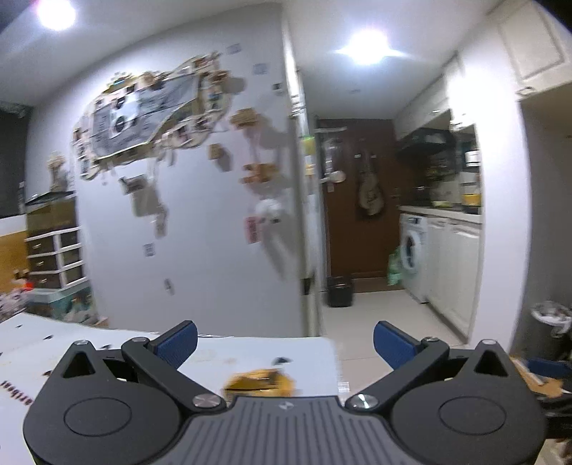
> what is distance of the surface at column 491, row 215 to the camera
approx. 112.2 cm
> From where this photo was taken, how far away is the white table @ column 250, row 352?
approx. 49.4 cm
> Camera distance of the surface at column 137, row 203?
approx. 105.1 cm
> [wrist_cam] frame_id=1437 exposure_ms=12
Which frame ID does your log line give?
The log line gives frame ID 1437.
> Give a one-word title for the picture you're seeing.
Apartment
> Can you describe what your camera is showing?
Two dark gripper fingers are in front of a white tabletop with a small, blurry yellow-brown object on it, in a bright room with a decorated wall and a kitchen area leading to a brown door.
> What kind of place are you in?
I'm inside a bright home, with a kitchen area off to the right.
